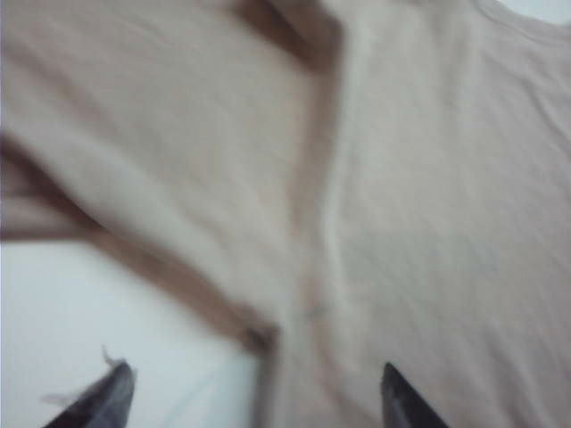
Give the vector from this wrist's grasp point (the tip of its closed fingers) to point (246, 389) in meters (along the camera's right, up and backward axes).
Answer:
(-0.012, -0.041, -0.090)

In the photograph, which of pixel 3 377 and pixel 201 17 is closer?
pixel 3 377

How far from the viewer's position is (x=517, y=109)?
12.26 inches

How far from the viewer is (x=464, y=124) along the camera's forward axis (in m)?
0.285

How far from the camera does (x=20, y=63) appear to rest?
0.636 feet

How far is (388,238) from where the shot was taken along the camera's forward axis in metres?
0.233

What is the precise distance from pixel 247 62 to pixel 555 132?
0.247 metres

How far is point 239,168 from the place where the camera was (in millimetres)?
217

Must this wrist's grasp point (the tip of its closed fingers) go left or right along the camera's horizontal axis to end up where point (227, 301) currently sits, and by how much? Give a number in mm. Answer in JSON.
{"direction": "left", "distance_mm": 22}

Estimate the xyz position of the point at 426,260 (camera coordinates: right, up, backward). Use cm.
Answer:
(7.8, -2.7, -23.7)

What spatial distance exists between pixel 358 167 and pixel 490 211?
9.8cm

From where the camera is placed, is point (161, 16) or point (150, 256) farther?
point (161, 16)

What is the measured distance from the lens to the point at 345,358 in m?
0.205

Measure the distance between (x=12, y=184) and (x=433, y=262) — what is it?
217mm

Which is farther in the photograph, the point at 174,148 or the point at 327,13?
the point at 327,13

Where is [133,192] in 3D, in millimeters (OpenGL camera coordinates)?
(-76, 11, -194)

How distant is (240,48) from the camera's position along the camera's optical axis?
0.793 feet

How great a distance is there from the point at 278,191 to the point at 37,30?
14.5 cm

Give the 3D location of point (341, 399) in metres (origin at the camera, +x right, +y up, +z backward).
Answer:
(0.023, -0.090, -0.198)

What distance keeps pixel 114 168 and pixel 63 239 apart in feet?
0.131

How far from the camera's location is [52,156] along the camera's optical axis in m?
0.186

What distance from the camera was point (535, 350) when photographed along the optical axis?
0.809 feet

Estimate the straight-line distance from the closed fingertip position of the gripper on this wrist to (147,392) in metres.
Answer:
0.098

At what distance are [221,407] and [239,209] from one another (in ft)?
0.307

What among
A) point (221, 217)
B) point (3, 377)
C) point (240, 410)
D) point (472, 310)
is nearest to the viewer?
point (3, 377)

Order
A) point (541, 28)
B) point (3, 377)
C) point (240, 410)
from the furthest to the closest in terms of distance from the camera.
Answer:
point (541, 28) > point (240, 410) > point (3, 377)

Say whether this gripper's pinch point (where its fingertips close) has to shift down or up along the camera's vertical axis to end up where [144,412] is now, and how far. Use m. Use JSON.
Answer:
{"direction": "down", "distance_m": 0.043}
